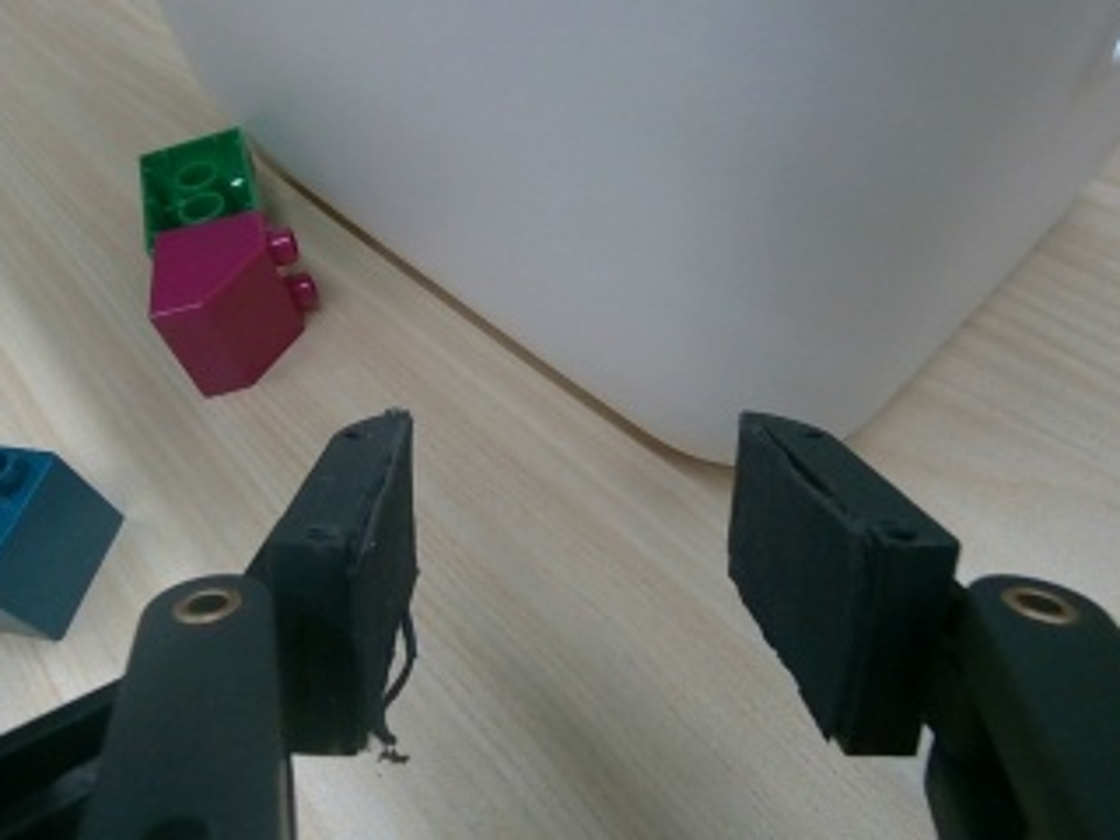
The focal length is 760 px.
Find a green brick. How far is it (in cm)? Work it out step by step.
Pixel: (197, 187)
Edge pixels: (145, 203), (249, 171)
Span in the image = sqrt((249 - 145)**2 + (203 - 171)**2) = 109 px
Real span ~ 3.1 cm
Depth = focal length * real span / span in the image = 760 * 3.1 / 109 = 21.6 cm
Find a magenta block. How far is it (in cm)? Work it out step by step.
Pixel: (229, 306)
Edge pixels: (213, 223), (251, 383)
Span in the image = sqrt((251 - 213)**2 + (383 - 223)**2) = 164 px
Real span ~ 4.2 cm
Depth = focal length * real span / span in the image = 760 * 4.2 / 164 = 19.5 cm
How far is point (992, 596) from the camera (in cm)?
6.6
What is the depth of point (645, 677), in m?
0.149
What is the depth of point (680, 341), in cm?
13.6
